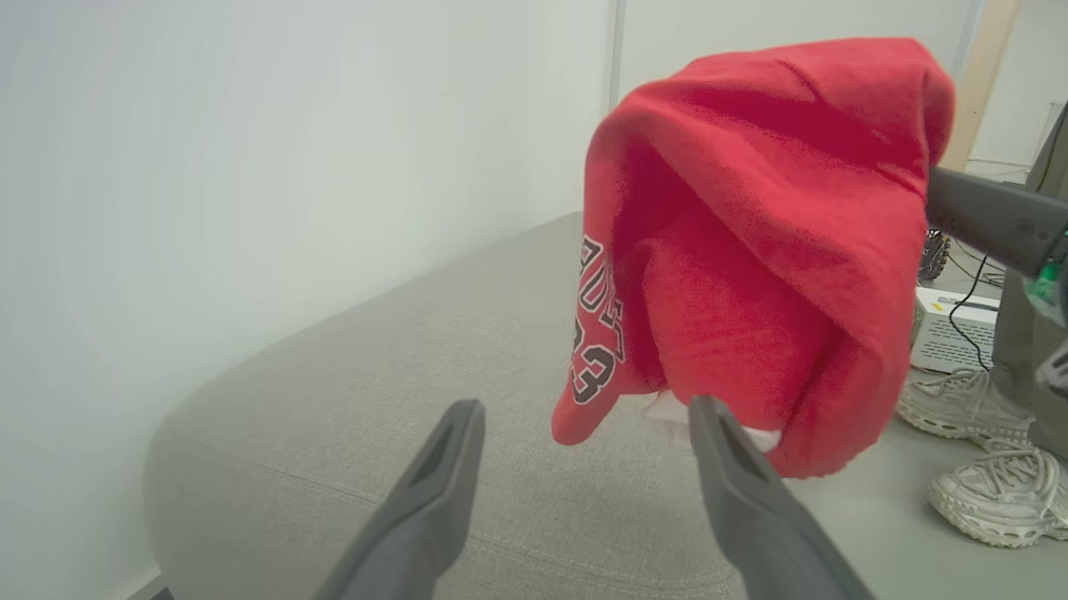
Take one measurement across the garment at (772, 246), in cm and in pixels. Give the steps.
True size ≈ 10.3 cm
Edges: (584, 219), (916, 268)
Size in the image = √((916 − 584)² + (268 − 219)²) = 336 px
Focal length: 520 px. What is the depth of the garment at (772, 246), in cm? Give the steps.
Distance from the camera = focal length × true size / size in the image = 520 × 10.3 / 336 = 15.9 cm
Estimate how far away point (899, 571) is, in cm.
73.5
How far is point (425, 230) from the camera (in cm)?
93.7
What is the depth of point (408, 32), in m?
0.762
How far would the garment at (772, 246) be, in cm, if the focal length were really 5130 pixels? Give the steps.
Distance from the camera = focal length × true size / size in the image = 5130 × 10.3 / 336 = 157.3 cm
